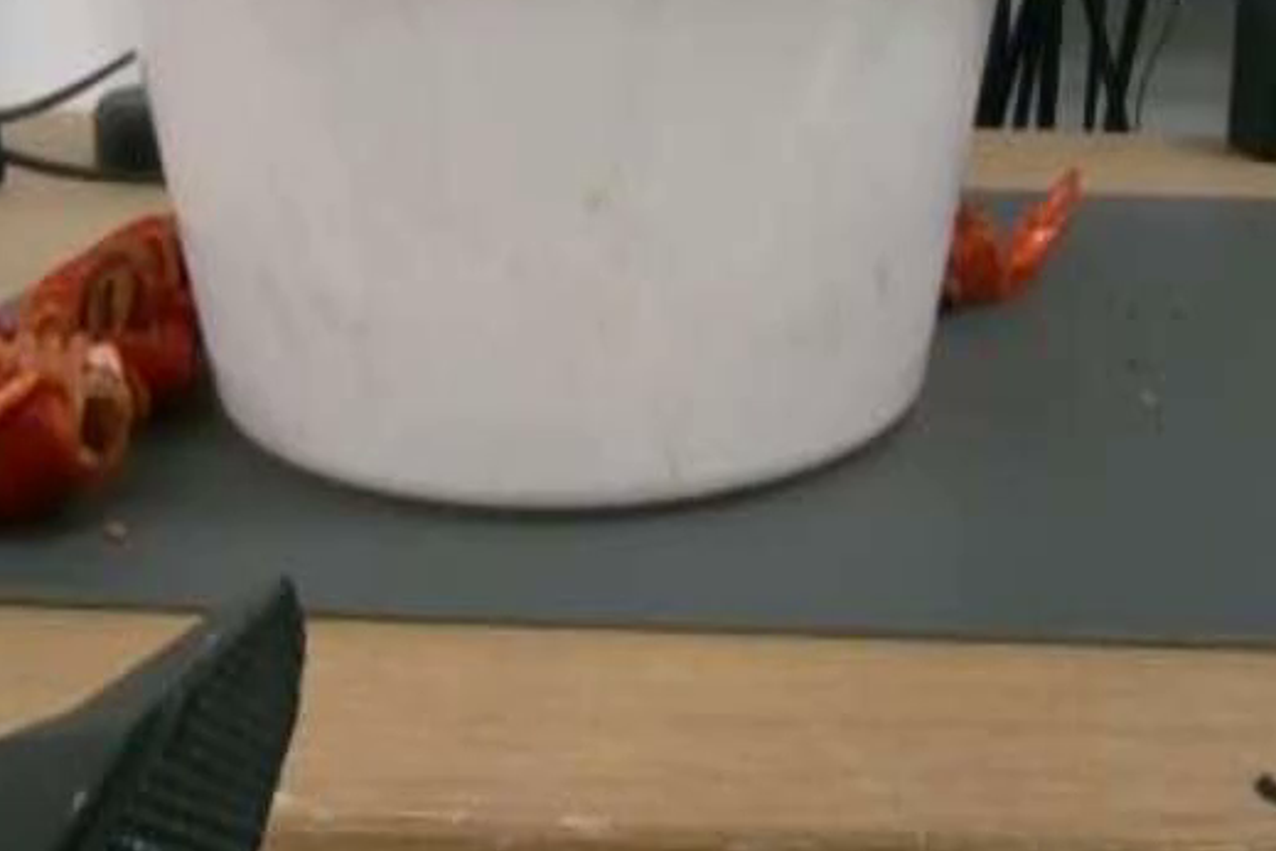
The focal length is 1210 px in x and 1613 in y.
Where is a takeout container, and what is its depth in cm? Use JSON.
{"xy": [566, 190], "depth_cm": 22.2}
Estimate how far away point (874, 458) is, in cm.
28.0
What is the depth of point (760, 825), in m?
0.169
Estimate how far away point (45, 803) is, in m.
0.083
